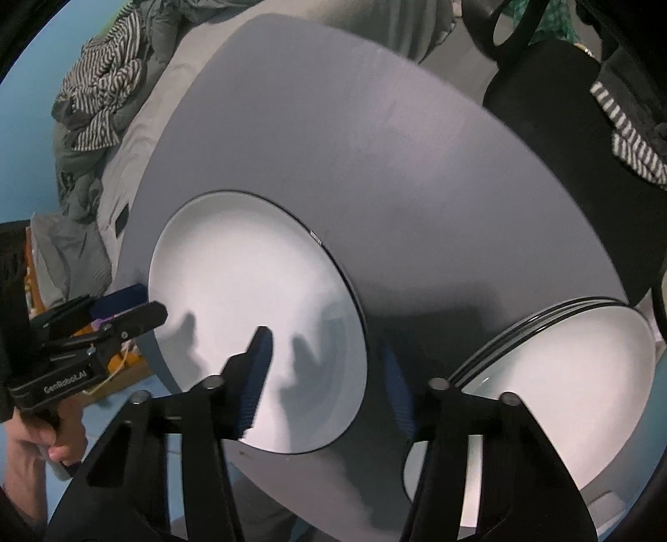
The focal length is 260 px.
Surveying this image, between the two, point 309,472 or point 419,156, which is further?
point 309,472

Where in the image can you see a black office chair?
(555,104)

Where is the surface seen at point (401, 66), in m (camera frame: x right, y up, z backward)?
(0.043, 0.114, -0.105)

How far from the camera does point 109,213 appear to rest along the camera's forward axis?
2.253 ft

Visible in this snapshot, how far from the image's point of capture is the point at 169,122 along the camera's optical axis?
0.18 m

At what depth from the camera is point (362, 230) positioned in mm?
130

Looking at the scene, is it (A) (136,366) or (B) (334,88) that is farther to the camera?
(A) (136,366)

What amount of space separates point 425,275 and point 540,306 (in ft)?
0.23

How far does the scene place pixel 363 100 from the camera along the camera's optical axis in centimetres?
11.7

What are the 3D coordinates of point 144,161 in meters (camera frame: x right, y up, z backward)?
(-0.518, 0.319, -0.562)

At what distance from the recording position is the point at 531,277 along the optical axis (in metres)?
0.10

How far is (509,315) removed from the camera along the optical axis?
0.11 m

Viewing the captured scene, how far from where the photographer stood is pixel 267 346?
0.11m

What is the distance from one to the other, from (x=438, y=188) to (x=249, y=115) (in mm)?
128

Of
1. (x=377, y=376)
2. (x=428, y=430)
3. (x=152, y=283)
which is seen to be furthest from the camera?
(x=152, y=283)

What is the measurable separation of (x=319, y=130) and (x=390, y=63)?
6.0 centimetres

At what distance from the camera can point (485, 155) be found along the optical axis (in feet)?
0.33

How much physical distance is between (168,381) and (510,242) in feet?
1.07
